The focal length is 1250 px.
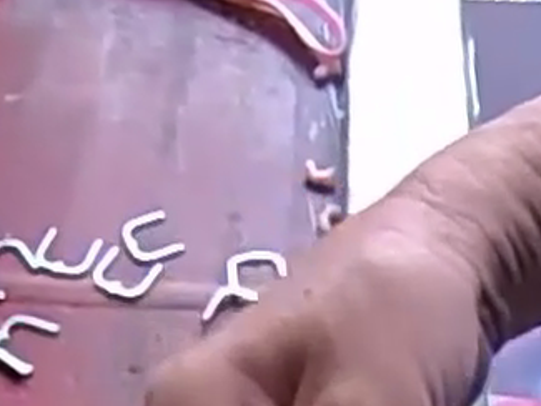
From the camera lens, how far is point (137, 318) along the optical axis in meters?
0.388

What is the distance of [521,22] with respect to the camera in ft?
4.070

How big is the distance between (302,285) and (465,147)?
5.8 cm

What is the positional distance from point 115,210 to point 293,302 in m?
0.162

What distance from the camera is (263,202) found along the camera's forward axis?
16.68 inches

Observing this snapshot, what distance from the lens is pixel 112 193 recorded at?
16.46 inches

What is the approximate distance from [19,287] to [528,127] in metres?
0.177

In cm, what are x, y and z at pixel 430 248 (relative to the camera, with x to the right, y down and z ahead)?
(3.5, 1.0, 27.0)

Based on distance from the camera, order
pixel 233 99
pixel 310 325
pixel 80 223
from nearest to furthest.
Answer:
1. pixel 310 325
2. pixel 80 223
3. pixel 233 99

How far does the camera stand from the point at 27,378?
14.63 inches

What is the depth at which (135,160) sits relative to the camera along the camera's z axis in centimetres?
43.0

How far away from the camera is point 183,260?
1.328 ft

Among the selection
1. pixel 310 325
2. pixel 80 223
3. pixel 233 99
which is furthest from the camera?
pixel 233 99

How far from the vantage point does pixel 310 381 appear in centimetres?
25.6

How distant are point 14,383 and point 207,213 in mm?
88

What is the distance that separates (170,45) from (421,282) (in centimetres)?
23.4

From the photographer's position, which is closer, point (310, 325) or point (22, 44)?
point (310, 325)

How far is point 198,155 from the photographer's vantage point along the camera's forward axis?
43.4 cm

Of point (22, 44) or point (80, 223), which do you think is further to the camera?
point (22, 44)

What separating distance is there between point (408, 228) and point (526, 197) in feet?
0.110

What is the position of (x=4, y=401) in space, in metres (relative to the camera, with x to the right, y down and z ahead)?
(-0.077, 0.058, 0.365)

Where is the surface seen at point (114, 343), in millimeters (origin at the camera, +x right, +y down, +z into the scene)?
(-48, 43, 382)
